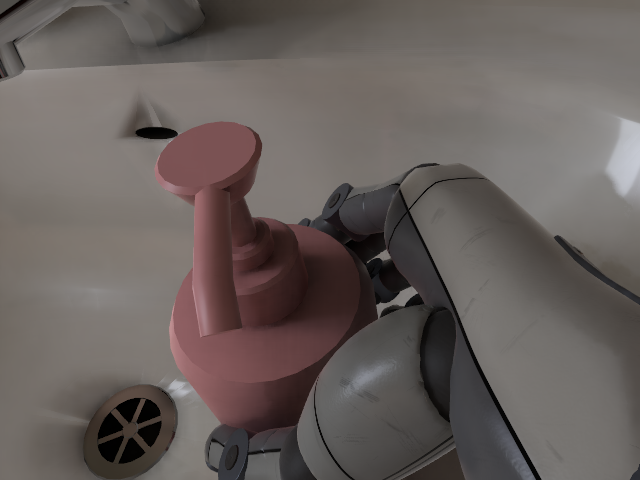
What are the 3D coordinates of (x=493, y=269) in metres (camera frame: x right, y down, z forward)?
(0.032, 0.005, 0.095)

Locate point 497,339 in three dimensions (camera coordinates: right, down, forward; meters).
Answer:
(0.029, 0.016, 0.084)

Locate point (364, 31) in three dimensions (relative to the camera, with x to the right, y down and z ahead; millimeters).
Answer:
(23, -108, 267)

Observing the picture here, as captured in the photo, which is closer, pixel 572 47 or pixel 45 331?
pixel 572 47

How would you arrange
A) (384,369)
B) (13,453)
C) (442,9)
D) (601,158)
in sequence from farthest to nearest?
(13,453)
(442,9)
(601,158)
(384,369)

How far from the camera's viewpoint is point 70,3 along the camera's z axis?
22.1cm

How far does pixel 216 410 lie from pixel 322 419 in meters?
0.062

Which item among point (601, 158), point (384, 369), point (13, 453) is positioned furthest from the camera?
point (13, 453)

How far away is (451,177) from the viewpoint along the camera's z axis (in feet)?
0.421

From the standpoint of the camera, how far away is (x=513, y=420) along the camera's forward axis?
75mm

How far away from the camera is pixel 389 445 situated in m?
0.100

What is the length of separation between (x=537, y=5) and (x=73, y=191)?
297 mm

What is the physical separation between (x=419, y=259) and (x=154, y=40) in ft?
0.794

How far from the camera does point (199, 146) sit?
0.399 ft

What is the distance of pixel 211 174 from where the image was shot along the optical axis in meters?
0.114

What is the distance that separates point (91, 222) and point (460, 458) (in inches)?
12.64

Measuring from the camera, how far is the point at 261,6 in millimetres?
307

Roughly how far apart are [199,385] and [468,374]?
91 millimetres

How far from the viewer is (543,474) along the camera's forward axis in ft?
0.226

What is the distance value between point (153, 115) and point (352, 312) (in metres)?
0.203

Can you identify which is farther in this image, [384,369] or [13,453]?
[13,453]

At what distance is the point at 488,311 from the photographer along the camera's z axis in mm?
89

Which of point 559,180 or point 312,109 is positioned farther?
point 312,109
